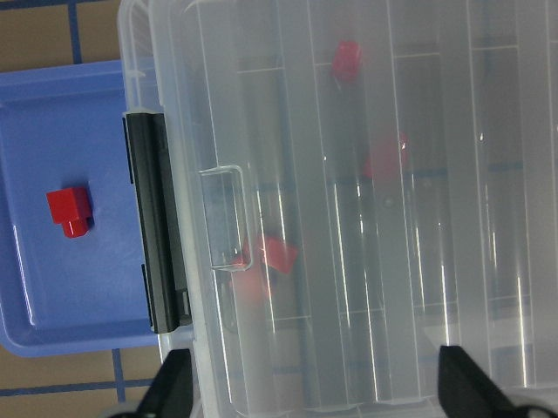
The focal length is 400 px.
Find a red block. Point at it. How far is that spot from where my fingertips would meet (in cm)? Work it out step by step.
Where the fingertips would meet: pixel (312, 355), depth ~ 16.0 cm
Red block: pixel (68, 204), depth ~ 47.5 cm
Ahead = object depth - fingertip depth = 47.5 - 16.0 = 31.5 cm
Right of the fingertips ~ -26.5 cm
Down from the fingertips ~ -6.3 cm
Straight-line distance = sqrt(ahead**2 + right**2 + down**2) = sqrt(31.5**2 + (-26.5)**2 + (-6.3)**2) = 41.6 cm
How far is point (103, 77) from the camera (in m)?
0.467
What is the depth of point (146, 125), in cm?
30.4
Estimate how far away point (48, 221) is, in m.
0.498
